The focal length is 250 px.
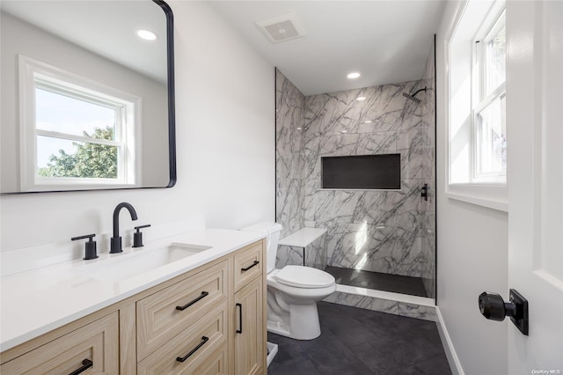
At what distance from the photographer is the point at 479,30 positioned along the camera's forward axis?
150cm

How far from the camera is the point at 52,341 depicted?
1.86 ft

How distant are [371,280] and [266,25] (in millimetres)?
2884

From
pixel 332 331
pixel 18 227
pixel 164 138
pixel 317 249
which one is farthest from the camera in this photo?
pixel 317 249

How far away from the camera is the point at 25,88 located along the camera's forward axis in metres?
0.91

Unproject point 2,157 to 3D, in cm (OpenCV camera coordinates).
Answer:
(-94, -10, 85)

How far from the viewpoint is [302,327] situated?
6.69 ft

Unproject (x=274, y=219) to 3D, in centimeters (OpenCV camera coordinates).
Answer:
(-7, 35, 279)

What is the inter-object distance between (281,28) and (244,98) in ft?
2.08

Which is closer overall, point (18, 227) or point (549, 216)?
point (549, 216)

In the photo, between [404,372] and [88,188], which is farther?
[404,372]

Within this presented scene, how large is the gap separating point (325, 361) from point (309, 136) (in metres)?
2.80

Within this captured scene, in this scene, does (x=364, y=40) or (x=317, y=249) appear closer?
(x=364, y=40)

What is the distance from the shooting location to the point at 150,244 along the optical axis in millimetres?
1309

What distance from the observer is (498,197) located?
0.98m

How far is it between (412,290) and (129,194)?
2.83 metres

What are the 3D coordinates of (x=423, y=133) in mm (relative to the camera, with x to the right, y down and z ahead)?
(1643, -626, 2943)

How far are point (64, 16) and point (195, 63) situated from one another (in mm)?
745

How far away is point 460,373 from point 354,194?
2.25 metres

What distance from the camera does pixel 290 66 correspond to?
9.23 ft

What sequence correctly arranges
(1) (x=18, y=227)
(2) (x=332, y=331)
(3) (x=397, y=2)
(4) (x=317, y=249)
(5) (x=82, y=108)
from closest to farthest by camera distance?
(1) (x=18, y=227) < (5) (x=82, y=108) < (3) (x=397, y=2) < (2) (x=332, y=331) < (4) (x=317, y=249)

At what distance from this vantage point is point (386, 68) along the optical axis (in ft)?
9.40

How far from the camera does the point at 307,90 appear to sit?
11.7ft
